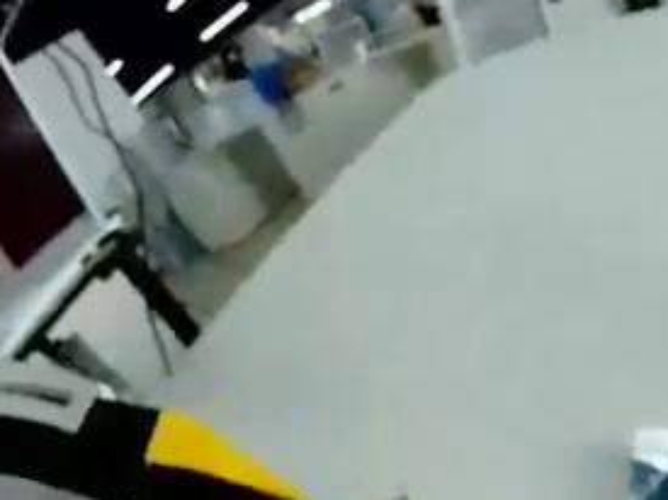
**Question:** camera to pixel (x=287, y=268) longer than camera to pixel (x=25, y=382)?
[1] Yes [2] No
**Answer:** 1

**Question:** Measure how far pixel (x=270, y=387) and pixel (x=287, y=268) are from each other.
[1] 38 mm [2] 17 mm [3] 84 mm [4] 184 mm
**Answer:** 4

**Question:** If you measured from the camera, how much farther would pixel (x=166, y=98) be than pixel (x=270, y=387)?
[1] 3621 mm [2] 18540 mm [3] 6241 mm [4] 10757 mm
**Answer:** 1

**Question:** Is it the case that pixel (x=8, y=418) is closer to the camera than pixel (x=57, y=108)?
[1] Yes [2] No
**Answer:** 1

